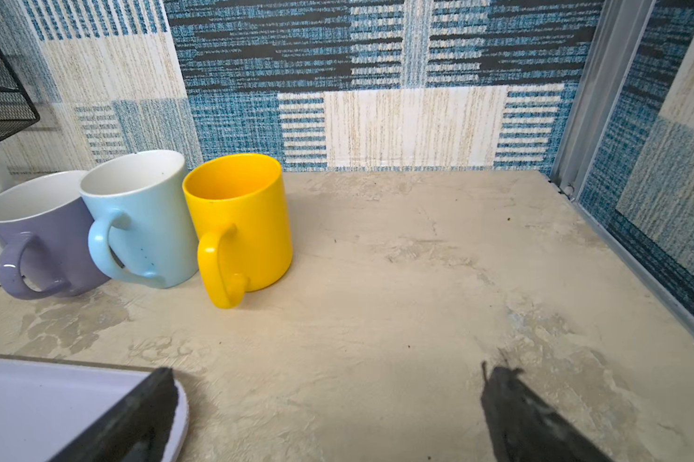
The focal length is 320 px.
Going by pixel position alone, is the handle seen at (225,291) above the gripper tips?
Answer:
yes
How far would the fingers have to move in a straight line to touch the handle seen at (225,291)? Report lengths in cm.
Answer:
~15.7 cm
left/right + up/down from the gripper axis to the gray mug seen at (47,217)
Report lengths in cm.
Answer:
22.9 cm to the left / 3.5 cm down
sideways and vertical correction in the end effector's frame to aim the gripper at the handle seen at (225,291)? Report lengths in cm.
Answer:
7.5 cm to the left / 6.7 cm down
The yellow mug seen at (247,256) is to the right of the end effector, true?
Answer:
no
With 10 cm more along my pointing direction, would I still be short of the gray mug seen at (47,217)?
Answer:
yes
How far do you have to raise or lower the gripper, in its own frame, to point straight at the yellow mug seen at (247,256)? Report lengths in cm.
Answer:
6.2 cm down
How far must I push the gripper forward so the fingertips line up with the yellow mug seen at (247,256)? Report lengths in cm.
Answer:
~15.4 cm
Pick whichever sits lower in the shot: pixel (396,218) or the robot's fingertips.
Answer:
the robot's fingertips
